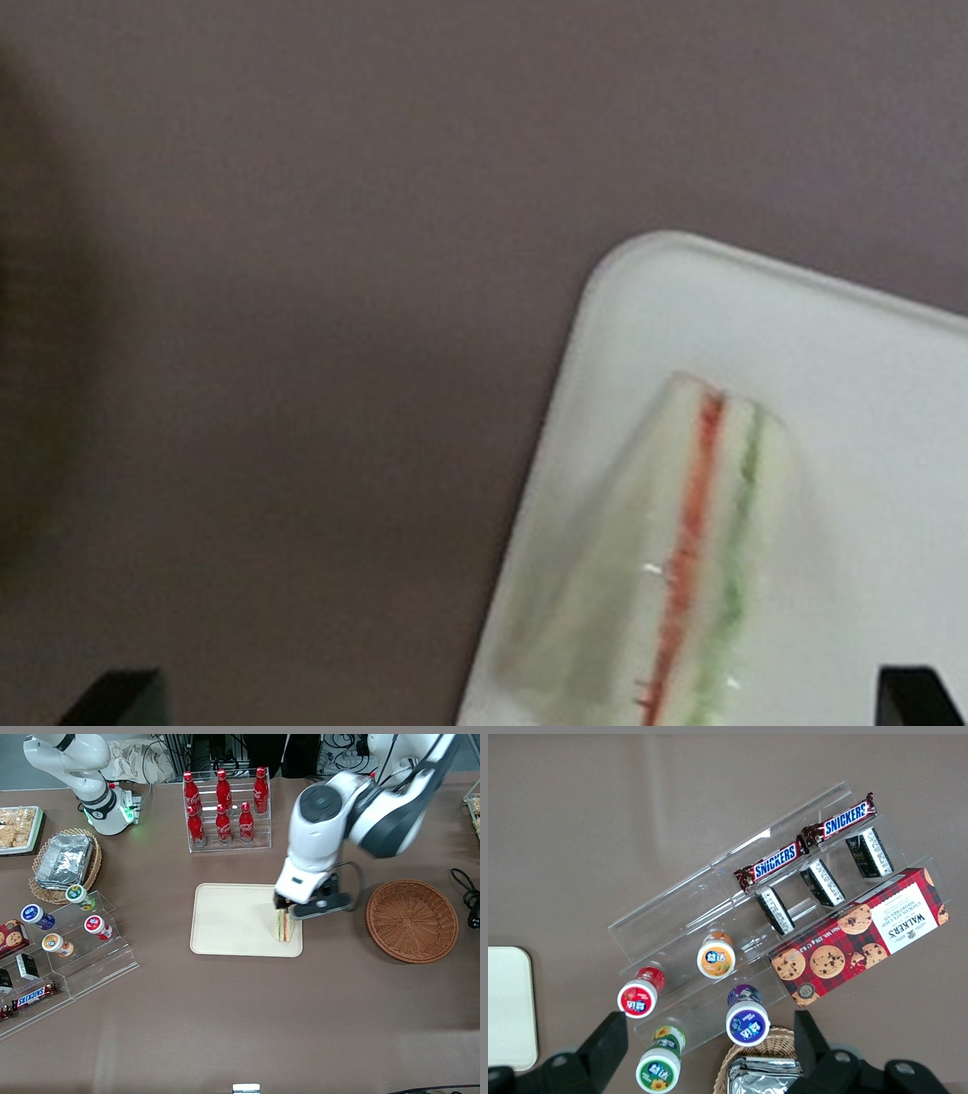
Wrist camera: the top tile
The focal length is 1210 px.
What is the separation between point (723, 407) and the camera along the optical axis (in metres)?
0.460

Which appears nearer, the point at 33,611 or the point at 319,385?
the point at 319,385

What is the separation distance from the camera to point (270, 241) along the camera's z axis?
488mm

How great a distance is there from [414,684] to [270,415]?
0.122m

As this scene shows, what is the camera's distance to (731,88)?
0.445 meters

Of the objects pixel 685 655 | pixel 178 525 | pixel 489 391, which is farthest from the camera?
pixel 178 525

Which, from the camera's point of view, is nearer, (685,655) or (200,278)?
(685,655)

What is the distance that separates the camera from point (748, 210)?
1.479 feet

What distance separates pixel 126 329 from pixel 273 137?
0.315 ft

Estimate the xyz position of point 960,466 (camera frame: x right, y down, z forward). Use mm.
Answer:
(183, 40, 447)

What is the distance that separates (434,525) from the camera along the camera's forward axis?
19.37 inches

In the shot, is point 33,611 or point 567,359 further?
point 33,611

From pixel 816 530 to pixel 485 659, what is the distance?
14.1 centimetres

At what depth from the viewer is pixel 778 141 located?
445 millimetres

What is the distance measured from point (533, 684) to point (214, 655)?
129 mm

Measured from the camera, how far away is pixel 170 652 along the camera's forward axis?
52.0cm

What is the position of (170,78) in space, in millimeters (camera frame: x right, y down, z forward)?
(-120, -111, 486)

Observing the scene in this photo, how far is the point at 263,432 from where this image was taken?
0.499 meters

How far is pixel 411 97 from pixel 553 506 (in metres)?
0.168

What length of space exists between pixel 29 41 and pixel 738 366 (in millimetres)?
303

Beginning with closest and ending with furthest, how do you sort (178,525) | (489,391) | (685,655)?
(685,655), (489,391), (178,525)

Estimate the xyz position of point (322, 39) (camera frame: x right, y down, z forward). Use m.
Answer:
(-0.061, -0.125, 0.473)

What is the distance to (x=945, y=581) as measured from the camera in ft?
1.491
